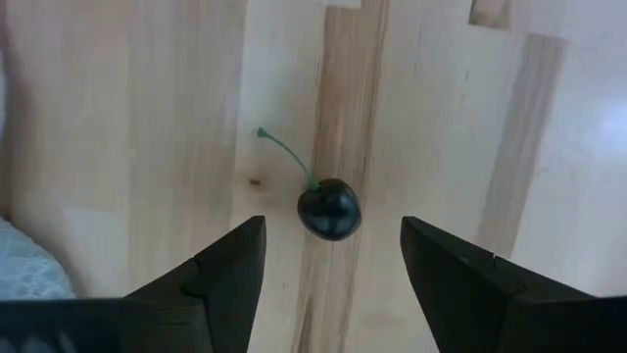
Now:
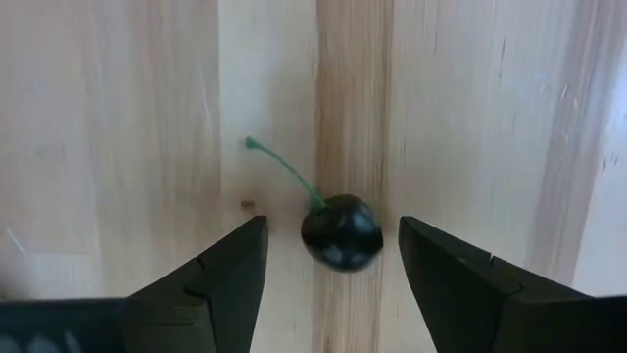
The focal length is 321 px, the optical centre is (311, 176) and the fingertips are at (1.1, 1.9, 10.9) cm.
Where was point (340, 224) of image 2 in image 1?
[329, 201]
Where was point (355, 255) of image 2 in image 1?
[339, 227]
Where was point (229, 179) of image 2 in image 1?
[242, 161]
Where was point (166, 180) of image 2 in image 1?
[189, 159]
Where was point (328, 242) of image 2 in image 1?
[318, 215]
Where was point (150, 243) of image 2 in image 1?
[171, 210]
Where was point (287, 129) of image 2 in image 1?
[292, 122]
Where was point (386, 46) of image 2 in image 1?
[376, 64]
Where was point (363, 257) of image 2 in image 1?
[346, 229]
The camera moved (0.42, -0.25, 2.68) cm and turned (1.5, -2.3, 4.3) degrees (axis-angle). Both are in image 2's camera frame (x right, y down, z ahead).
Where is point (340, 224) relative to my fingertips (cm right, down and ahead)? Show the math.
In image 1: (329, 201)
Lens distortion: small
With the camera's turn undone = (329, 201) rotated by (-1.5, 2.3, -4.3) degrees = (344, 208)
Shift in y = 208 - 224 = -16 px
Pixels from centre = 208 - 176 = 32 px
Depth = (focal length * move down - pixels from centre * move ahead) / shift = (321 * (-0.25) - 32 * 2.68) / (-16) = (-80.25 - 85.76) / (-16) = -166.01 / (-16) = 10.4 cm
Right of the camera = (x - centre x) * depth / focal length = (340 - 311) * 10.4 / 321 = 0.9 cm
Down from the camera = (y - centre y) * depth / focal length = (224 - 176) * 10.4 / 321 = 1.6 cm
Offset = (right, down, depth) - fingertips = (0.9, 1.6, 10.4) - (1.1, 1.9, 10.9) = (-0.2, -0.3, -0.5) cm
Between the fingers? yes
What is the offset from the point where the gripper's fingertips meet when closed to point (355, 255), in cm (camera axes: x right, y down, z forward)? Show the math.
In image 1: (339, 227)
Lens distortion: small
With the camera's turn undone = (339, 227) rotated by (-1.5, 2.3, -4.3) degrees = (356, 233)
Shift in y = 233 - 255 = -22 px
Pixels from centre = 233 - 176 = 57 px
Depth = (focal length * move down - pixels from centre * move ahead) / shift = (321 * (-0.25) - 57 * 2.68) / (-22) = (-80.25 - 152.76) / (-22) = -233.01 / (-22) = 10.6 cm
Right of the camera = (x - centre x) * depth / focal length = (355 - 311) * 10.6 / 321 = 1.5 cm
Down from the camera = (y - centre y) * depth / focal length = (255 - 176) * 10.6 / 321 = 2.6 cm
Offset = (right, down, depth) - fingertips = (1.5, 2.6, 10.6) - (1.1, 1.9, 10.9) = (0.4, 0.7, -0.3) cm
Between the fingers? yes
